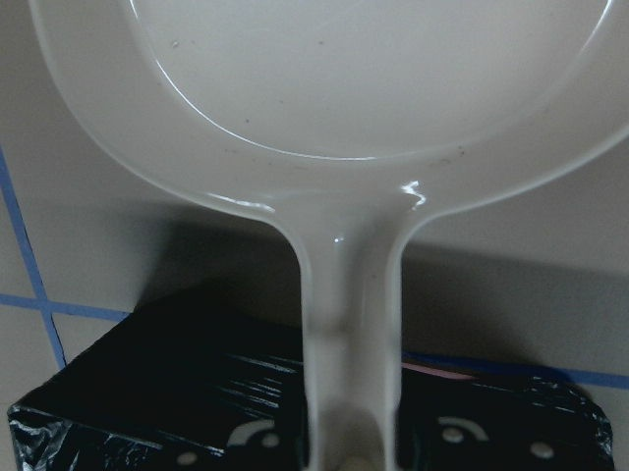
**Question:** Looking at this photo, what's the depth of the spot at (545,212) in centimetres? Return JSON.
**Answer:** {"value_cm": 23.2}

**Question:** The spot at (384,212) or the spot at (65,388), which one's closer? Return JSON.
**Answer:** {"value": "spot at (384,212)"}

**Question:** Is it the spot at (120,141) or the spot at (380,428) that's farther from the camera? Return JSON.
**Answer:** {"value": "spot at (120,141)"}

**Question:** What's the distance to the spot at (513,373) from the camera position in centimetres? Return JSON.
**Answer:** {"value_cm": 27.6}

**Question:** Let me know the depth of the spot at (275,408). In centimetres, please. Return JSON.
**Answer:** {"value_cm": 23.3}

